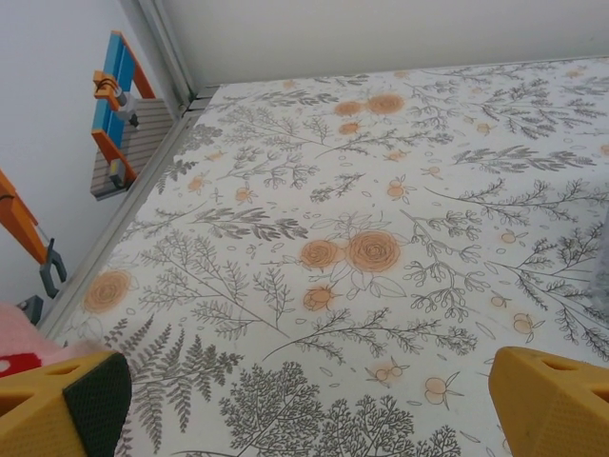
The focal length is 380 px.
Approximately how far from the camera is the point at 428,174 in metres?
0.33

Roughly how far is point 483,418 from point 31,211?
1.320 ft

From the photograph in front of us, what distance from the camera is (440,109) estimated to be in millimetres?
386

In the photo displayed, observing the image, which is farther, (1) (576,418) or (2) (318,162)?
(2) (318,162)

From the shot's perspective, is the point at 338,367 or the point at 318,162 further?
the point at 318,162

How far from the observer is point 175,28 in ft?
1.76

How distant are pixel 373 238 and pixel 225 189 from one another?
155 mm

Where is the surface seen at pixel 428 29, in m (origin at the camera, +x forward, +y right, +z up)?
(0.466, 0.161, 0.249)

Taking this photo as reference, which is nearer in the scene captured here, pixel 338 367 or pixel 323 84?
pixel 338 367

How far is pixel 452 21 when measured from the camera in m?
0.45

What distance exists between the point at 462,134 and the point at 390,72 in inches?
5.81

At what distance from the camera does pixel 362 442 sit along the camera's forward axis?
0.662 feet

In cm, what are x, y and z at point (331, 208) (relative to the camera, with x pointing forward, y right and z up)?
(32.1, 2.7, 1.7)

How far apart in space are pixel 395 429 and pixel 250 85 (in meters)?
0.44

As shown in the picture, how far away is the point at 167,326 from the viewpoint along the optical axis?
27.3cm

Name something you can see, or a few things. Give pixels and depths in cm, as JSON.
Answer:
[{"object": "pink plush", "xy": [24, 333], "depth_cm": 21.8}]

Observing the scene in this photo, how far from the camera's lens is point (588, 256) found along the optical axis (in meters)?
0.25

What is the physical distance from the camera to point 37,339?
8.71 inches
